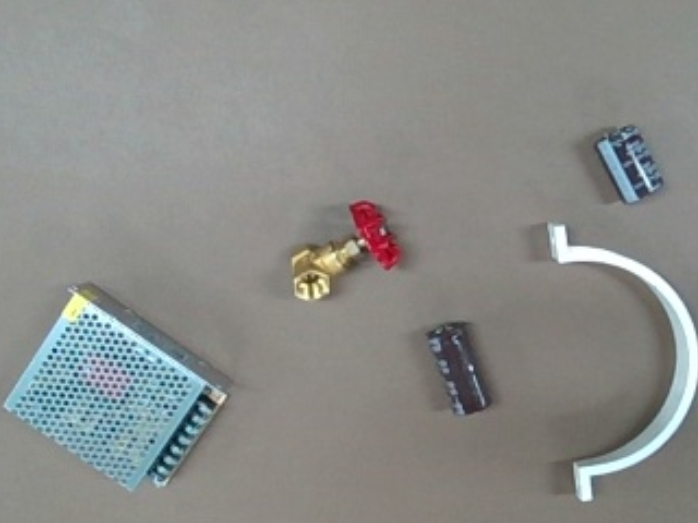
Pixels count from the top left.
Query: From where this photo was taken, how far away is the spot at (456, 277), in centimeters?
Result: 60.5 cm
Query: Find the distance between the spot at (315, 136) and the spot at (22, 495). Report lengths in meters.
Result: 0.350 m
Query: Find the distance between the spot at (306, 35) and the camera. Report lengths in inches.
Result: 23.4 in
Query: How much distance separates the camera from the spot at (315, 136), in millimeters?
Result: 600 mm
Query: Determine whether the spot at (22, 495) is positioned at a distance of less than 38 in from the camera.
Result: Yes
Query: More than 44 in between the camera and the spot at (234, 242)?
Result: No
